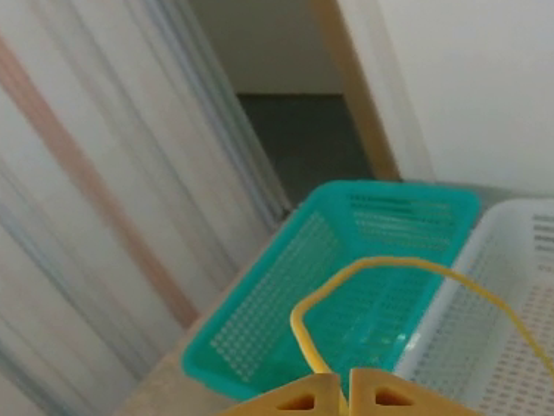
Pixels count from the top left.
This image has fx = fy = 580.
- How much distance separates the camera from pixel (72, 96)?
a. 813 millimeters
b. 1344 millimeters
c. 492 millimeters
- a
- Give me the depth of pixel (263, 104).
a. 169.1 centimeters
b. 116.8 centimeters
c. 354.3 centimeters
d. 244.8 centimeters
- c
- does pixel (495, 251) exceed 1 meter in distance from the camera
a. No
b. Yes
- a
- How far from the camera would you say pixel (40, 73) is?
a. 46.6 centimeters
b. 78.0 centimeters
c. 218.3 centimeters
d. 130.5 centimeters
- b
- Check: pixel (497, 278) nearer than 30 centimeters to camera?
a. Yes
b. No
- b
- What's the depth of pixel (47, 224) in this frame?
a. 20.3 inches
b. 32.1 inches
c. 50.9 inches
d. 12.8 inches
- b
